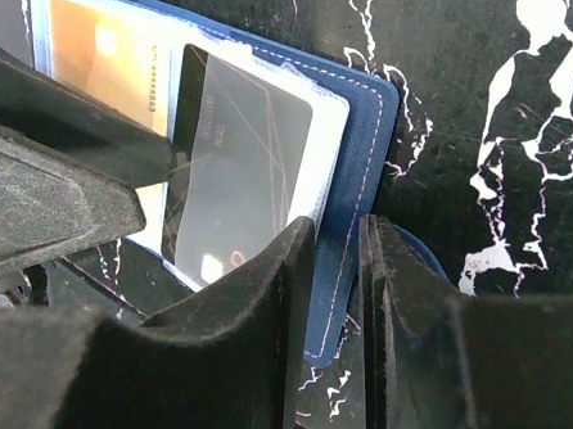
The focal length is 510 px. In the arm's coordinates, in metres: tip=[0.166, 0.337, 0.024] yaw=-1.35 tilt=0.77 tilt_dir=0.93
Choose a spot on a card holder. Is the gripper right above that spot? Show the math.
Card holder: pixel (359, 131)
Going straight down, the gripper lands at: (342, 220)
Gap right in the picture ~ 0.004 m
Gap up in the picture ~ 0.029 m
Picture right, in the arm's axes = (cos(yaw), sin(yaw)) = (cos(-1.35), sin(-1.35)) = (0.219, -0.976)
Picture up, in the arm's axes = (-sin(yaw), cos(yaw)) = (0.976, 0.219)
Move = gap right * picture right + gap up * picture up = 0.004 * (0.219, -0.976) + 0.029 * (0.976, 0.219) = (0.029, 0.002) m
New position = tip + move = (0.166, 0.337) + (0.029, 0.002) = (0.195, 0.339) m
Length of the move = sqrt(0.029**2 + 0.002**2) = 0.029 m
Lined up (within 0.02 m)? 0.029 >= 0.02, so no
